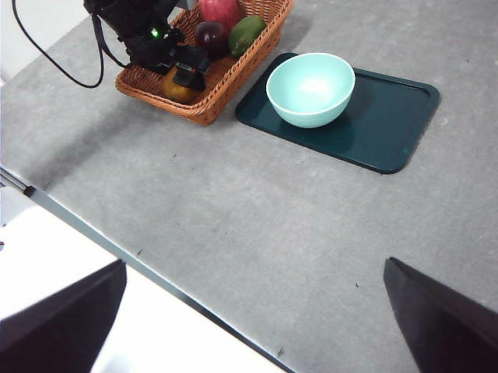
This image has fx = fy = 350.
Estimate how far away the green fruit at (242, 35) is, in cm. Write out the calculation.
True span: about 7.4 cm
Edge pixels: (229, 50), (259, 17)
Span in the image = sqrt((259 - 229)^2 + (50 - 17)^2) = 45 px
Distance = focal length * true span / span in the image = 350 * 7.4 / 45 = 57.6 cm
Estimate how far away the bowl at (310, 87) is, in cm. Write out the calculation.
True span: about 12.2 cm
Edge pixels: (277, 112), (349, 64)
Span in the image = sqrt((349 - 277)^2 + (112 - 64)^2) = 87 px
Distance = focal length * true span / span in the image = 350 * 12.2 / 87 = 49.1 cm
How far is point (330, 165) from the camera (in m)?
0.474
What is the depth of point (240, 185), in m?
0.483
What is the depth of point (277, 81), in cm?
51.3
